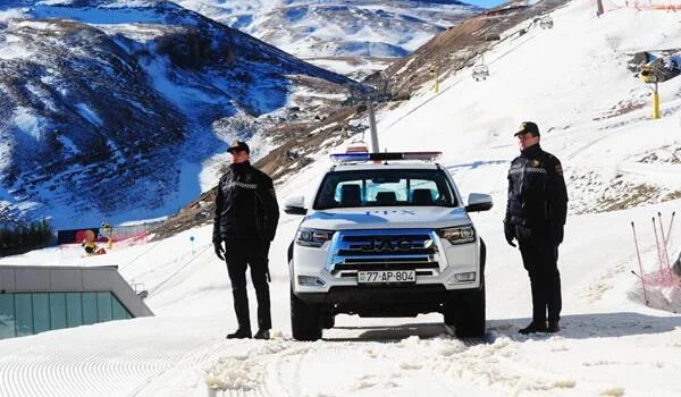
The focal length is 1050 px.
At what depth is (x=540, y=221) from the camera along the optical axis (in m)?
10.5

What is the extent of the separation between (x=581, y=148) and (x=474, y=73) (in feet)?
105

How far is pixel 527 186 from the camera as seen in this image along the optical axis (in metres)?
10.5

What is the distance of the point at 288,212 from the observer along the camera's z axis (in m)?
11.2

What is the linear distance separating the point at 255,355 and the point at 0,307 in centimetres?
2967

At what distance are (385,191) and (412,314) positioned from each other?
163 cm

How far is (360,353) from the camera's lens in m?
9.09

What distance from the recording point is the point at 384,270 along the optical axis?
1006 cm

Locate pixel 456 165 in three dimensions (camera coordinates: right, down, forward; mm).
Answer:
(5846, -1682, 52625)

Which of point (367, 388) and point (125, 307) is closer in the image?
point (367, 388)

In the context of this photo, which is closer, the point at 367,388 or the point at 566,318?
the point at 367,388

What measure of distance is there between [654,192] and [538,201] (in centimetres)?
2388

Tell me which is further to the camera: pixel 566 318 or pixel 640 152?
pixel 640 152

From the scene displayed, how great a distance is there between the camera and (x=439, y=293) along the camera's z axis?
10109 mm

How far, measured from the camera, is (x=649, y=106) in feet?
186

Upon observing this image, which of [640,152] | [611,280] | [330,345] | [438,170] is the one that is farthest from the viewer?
[640,152]

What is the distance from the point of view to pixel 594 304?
49.2 feet

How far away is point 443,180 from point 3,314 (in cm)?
2819

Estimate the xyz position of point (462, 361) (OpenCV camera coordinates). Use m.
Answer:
(0.92, 1.23, 7.93)

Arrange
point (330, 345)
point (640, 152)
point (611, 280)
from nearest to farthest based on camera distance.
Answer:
1. point (330, 345)
2. point (611, 280)
3. point (640, 152)

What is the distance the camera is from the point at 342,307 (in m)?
10.5

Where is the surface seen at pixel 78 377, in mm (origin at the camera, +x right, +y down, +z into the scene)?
(-1893, 1294, 7578)

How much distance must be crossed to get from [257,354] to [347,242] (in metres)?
1.67
